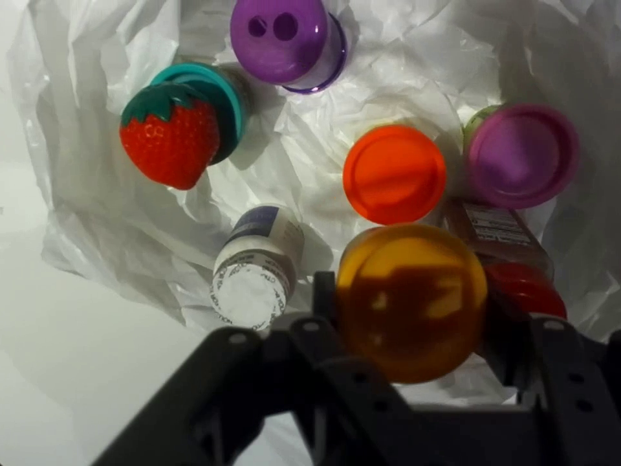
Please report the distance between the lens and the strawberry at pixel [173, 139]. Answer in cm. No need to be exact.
20

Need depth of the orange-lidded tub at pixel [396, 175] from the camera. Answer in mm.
240

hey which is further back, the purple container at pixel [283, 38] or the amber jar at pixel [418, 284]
purple container

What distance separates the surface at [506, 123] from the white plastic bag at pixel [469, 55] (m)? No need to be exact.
0.05

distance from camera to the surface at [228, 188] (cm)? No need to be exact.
30

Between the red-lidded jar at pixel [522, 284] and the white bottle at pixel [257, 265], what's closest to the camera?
red-lidded jar

